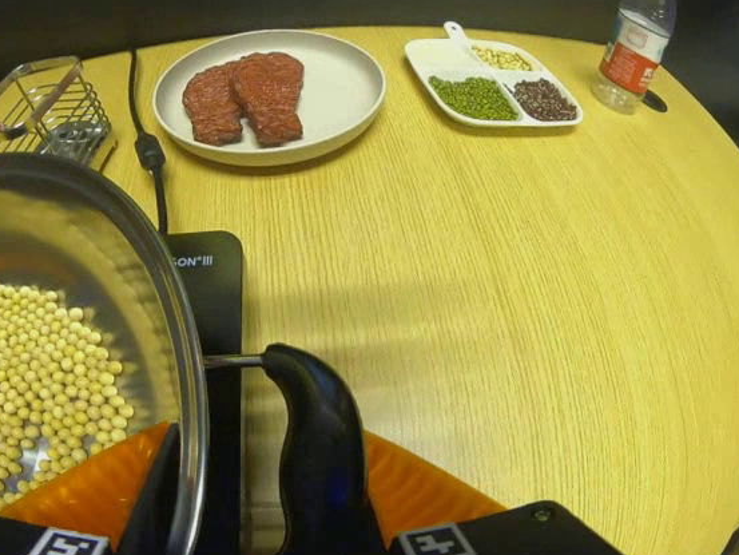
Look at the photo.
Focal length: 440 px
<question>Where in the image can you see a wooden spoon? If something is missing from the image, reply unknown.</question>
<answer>unknown</answer>
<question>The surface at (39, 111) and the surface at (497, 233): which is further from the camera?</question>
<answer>The surface at (497, 233) is farther.</answer>
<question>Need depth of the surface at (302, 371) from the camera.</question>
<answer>Roughly 12.6 cm from the viewpoint.</answer>
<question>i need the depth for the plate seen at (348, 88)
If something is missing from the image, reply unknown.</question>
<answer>Approximately 36.3 cm.</answer>
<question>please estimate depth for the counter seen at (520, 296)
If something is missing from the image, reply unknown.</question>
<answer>27.4 cm, roughly.</answer>
